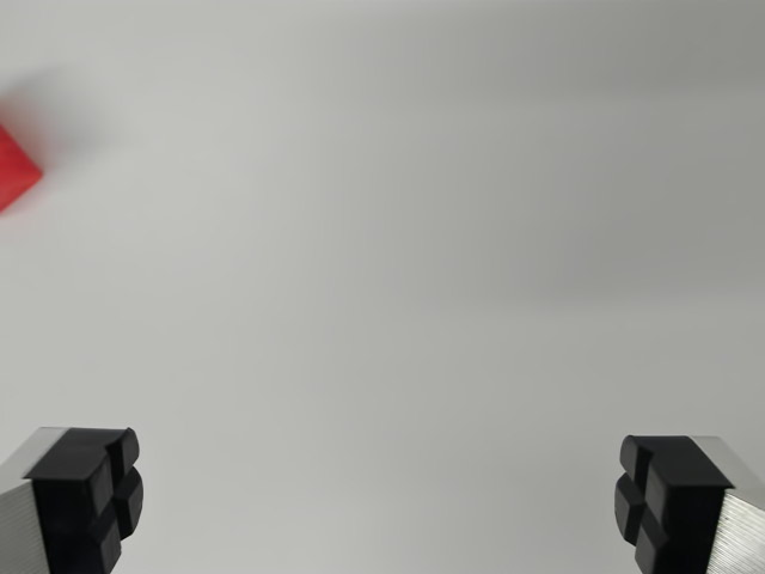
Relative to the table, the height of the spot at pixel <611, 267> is 0mm.
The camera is 389mm above the table.
